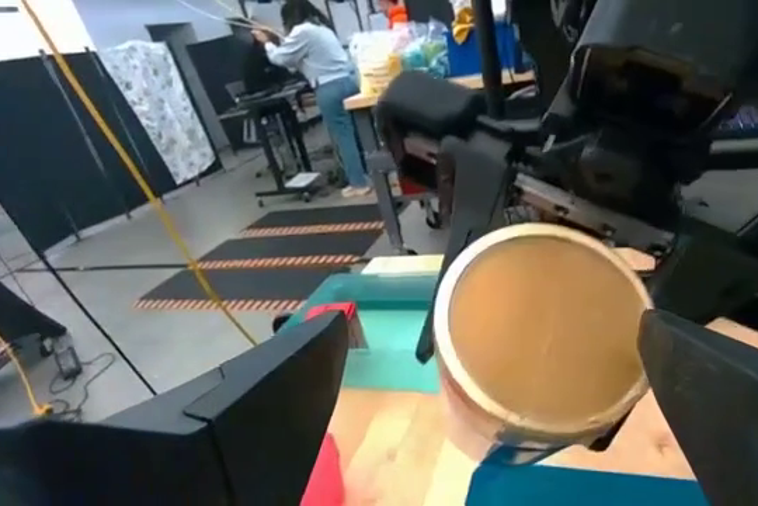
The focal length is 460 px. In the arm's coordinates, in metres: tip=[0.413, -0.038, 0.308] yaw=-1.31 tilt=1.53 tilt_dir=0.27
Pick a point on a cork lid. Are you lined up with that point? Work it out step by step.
Cork lid: pixel (543, 301)
Where the gripper would land if lowered straight down: (499, 392)
Gap right in the image ≈ 0.016 m
Gap up in the image ≈ 0.022 m
Image right, in the arm's axes = (cos(yaw), sin(yaw)) = (cos(-1.31), sin(-1.31)) = (0.258, -0.966)
Image up, in the arm's axes = (-sin(yaw), cos(yaw)) = (0.966, 0.258)
Move = gap right * image right + gap up * image up = 0.016 * (0.258, -0.966) + 0.022 * (0.966, 0.258) = (0.025, -0.010) m
Target = tip + move = (0.413, -0.038) + (0.025, -0.010) = (0.438, -0.048) m
Distance to move = sqrt(0.025^2 + (-0.010)^2) = 0.027 m
Lined up (within 0.02 m)? 0.027 >= 0.02, so no
